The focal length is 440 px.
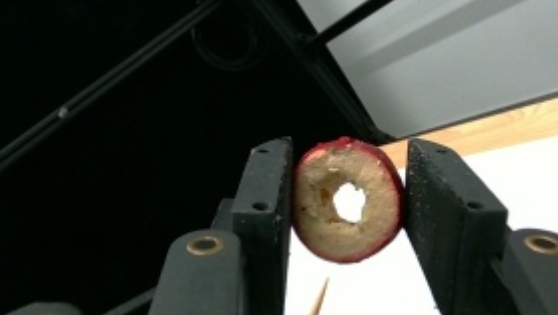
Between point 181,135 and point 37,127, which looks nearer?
point 37,127

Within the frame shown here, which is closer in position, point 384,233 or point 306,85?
point 384,233

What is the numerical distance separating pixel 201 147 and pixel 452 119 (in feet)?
3.506

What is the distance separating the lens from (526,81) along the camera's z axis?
154.1 cm

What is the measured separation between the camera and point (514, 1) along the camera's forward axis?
4.605 feet

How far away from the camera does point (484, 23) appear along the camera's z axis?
150.2 centimetres

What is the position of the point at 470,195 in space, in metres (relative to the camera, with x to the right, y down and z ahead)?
(0.035, 0.007, 0.077)

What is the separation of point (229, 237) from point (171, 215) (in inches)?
53.71

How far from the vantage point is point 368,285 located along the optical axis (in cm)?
38.4

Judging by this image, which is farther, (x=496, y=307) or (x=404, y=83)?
(x=404, y=83)

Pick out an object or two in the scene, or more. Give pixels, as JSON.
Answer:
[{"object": "cored apple slice", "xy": [348, 201]}]

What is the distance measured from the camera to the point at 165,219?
1377mm

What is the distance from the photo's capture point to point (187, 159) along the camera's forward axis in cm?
144.4

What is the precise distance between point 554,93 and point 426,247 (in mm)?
1739

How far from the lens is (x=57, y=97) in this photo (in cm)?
123.2

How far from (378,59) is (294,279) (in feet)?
5.018

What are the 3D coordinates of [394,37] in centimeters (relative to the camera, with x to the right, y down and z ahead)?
(47.6, -49.5, 174.8)

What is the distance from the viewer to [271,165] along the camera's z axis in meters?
0.096
